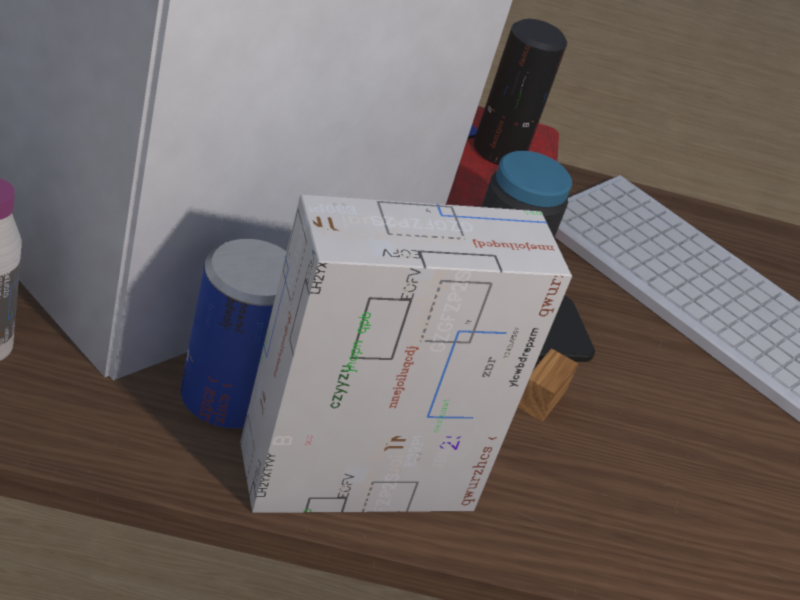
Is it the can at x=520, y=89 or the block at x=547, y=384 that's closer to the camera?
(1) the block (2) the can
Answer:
1
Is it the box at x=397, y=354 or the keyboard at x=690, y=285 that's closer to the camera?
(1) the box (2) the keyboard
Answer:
1
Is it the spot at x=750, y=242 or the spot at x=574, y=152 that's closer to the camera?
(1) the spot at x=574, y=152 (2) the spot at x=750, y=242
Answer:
2
